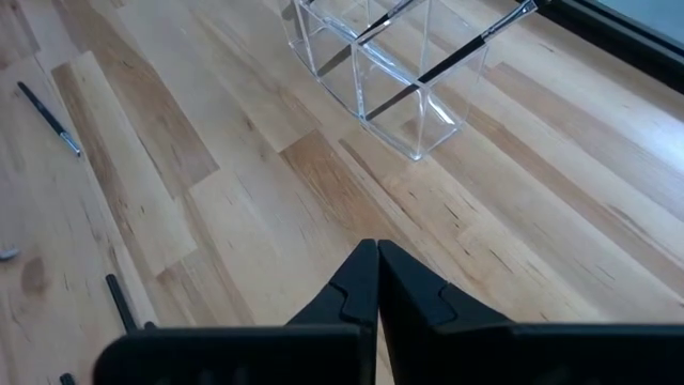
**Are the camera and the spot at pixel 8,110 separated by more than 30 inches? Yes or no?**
no

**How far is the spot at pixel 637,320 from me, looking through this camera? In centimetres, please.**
It's about 20.1 centimetres away.

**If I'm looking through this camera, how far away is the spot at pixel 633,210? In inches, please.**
Roughly 9.1 inches from the viewpoint.

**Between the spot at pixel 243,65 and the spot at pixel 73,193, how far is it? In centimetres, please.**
Roughly 18.1 centimetres in a straight line.

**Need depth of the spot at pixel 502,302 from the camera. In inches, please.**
I'd say 8.4 inches.

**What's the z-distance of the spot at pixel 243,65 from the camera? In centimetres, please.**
Maybe 33.1 centimetres.

